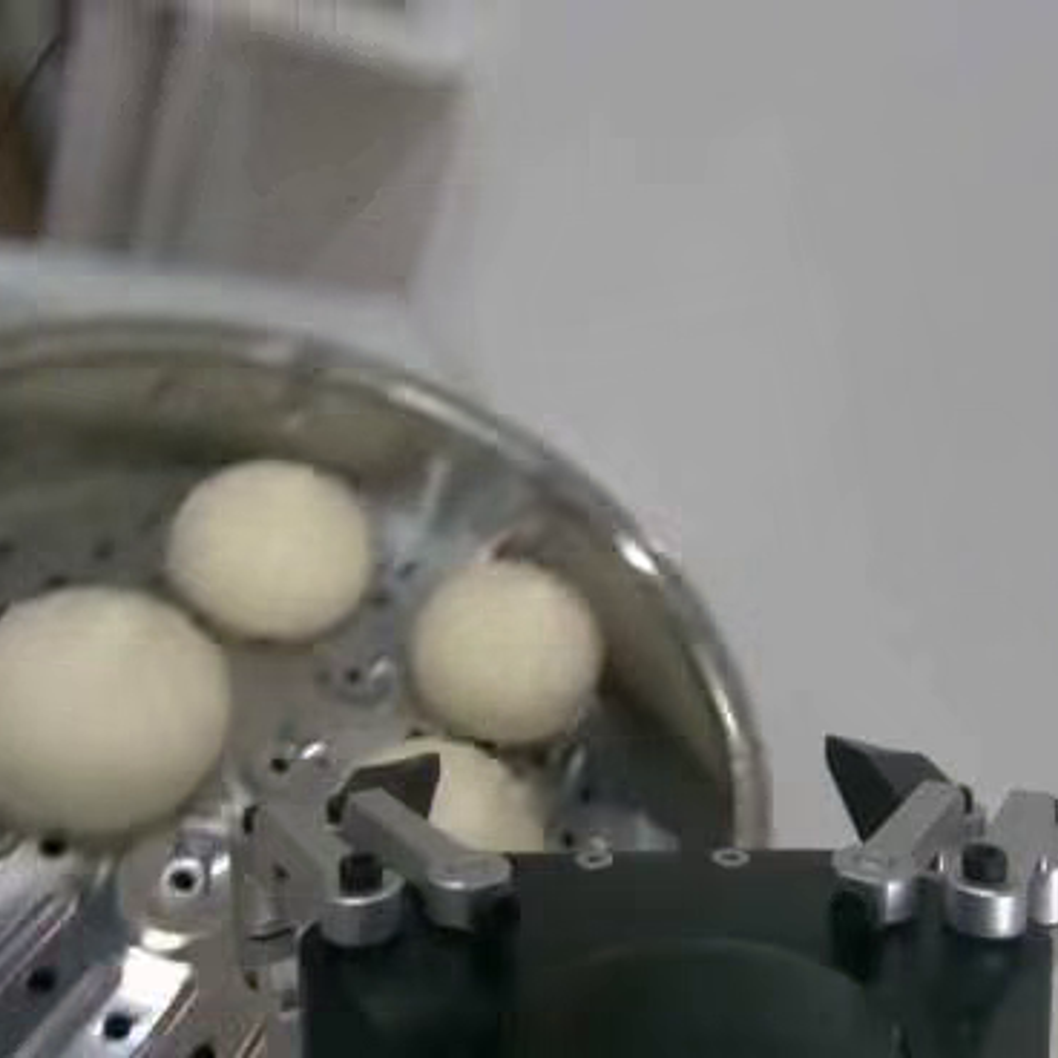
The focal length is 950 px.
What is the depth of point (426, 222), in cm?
91.5
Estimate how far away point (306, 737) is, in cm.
33.7
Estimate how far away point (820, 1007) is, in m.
0.13
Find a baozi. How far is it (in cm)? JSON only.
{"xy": [87, 705], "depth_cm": 26.5}
